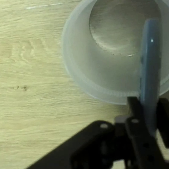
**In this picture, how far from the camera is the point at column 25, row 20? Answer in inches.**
11.0 inches

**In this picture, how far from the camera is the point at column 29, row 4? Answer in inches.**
10.6 inches

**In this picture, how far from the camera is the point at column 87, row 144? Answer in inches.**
4.2 inches

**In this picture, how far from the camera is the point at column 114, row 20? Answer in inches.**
10.3 inches

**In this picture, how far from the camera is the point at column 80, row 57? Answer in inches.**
9.3 inches

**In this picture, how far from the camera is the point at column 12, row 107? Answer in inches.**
14.5 inches

